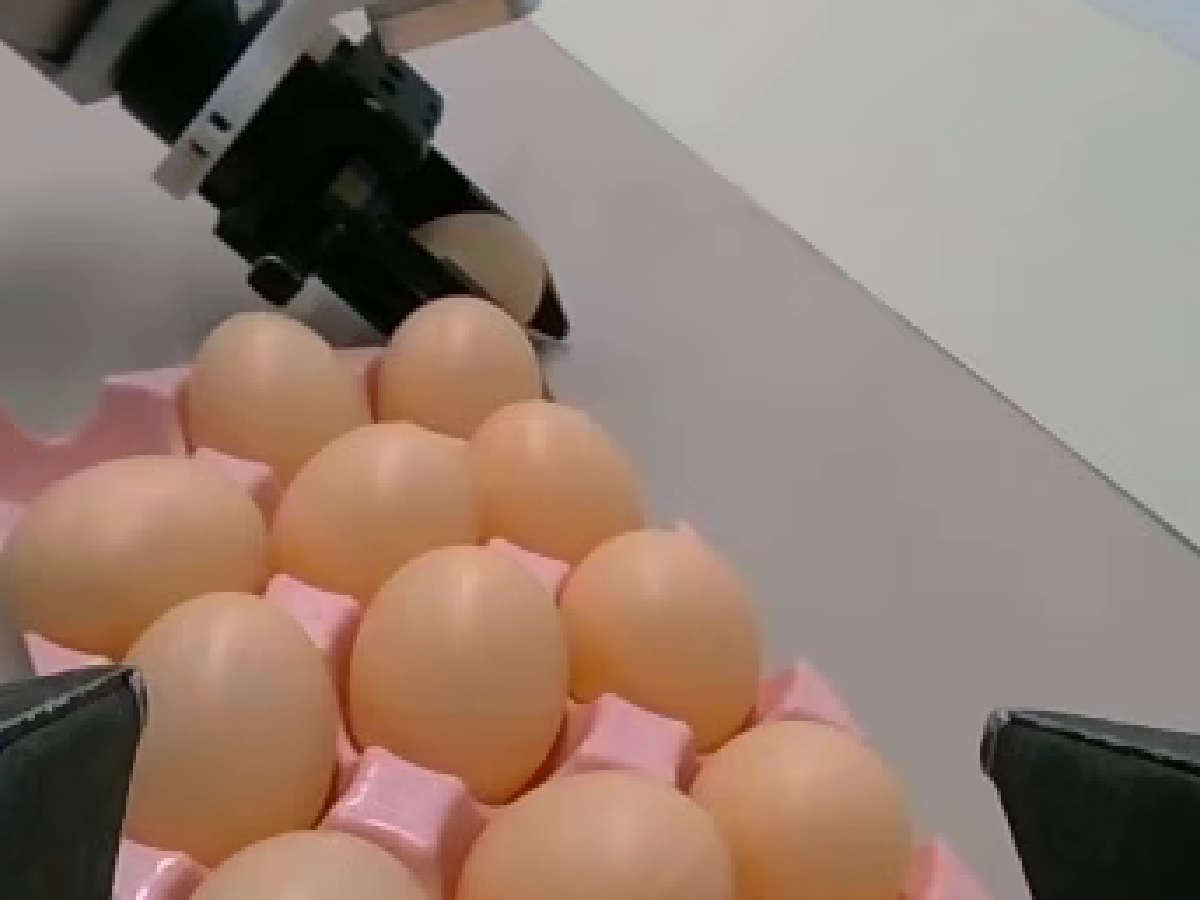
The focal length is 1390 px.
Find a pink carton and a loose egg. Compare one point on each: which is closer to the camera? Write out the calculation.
Pink carton: at (40, 446), depth ≈ 30.4 cm
Loose egg: at (484, 267), depth ≈ 37.5 cm
Depths: 30.4 < 37.5
Closer: pink carton
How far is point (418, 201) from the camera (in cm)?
36.5
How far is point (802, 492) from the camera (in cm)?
38.1
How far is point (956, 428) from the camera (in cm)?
42.1
